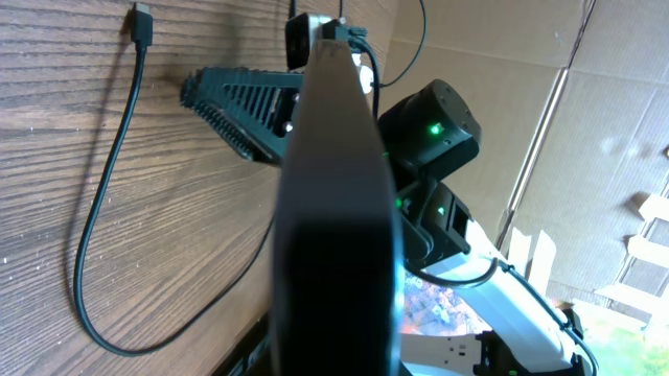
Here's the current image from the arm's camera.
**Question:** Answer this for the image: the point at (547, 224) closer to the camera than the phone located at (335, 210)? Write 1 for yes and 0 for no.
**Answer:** 0

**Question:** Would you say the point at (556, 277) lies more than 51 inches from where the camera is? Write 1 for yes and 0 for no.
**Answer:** 0

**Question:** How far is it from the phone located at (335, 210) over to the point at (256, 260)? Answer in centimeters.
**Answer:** 47.5 centimeters

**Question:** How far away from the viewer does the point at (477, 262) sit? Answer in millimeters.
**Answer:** 331 millimeters

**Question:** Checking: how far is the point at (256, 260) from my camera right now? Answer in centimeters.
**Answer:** 49.7 centimeters

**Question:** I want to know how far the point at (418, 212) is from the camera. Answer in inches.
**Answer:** 11.9 inches

